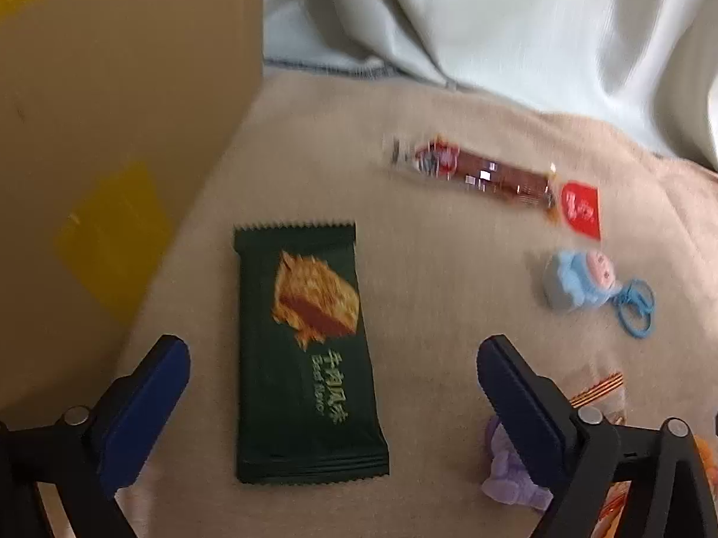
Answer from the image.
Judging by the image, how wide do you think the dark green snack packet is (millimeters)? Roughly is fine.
44 millimeters

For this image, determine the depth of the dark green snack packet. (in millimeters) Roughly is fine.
115 millimeters

